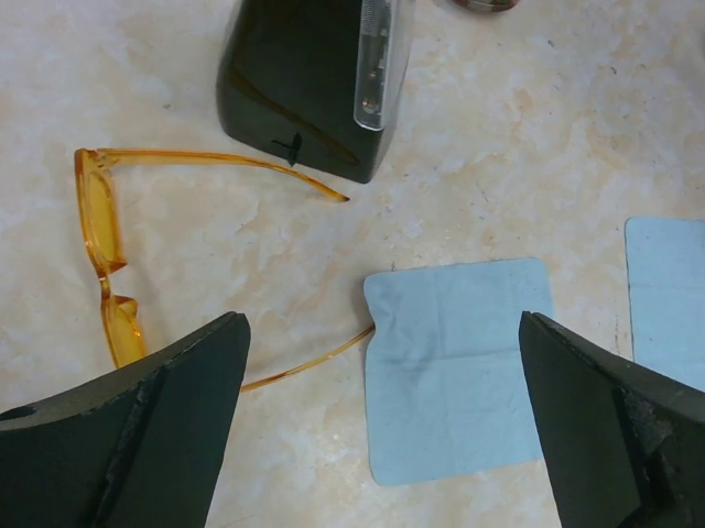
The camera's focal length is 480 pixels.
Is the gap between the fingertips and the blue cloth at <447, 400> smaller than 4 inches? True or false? false
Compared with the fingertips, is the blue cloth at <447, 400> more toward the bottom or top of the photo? bottom
